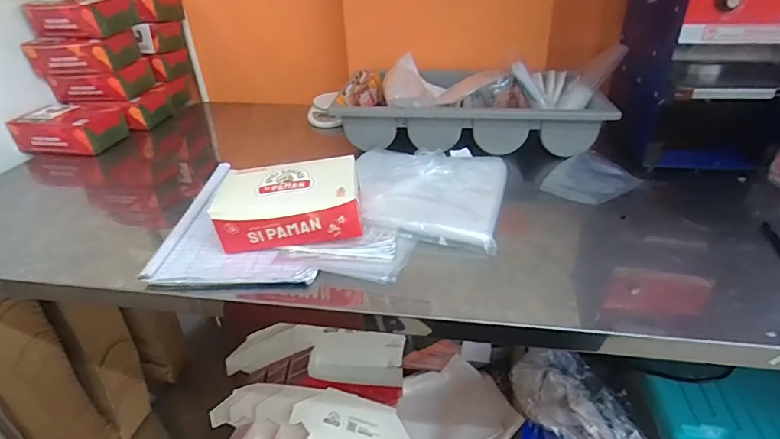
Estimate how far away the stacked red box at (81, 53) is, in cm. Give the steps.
Edges: (28, 60), (139, 48)
True span ≈ 23.2 cm
Span in the image = sqrt((139 - 28)^2 + (60 - 48)^2) = 112 px
Focal length ≈ 450 px
Distance = focal length * true span / span in the image = 450 * 23.2 / 112 = 93.2 cm
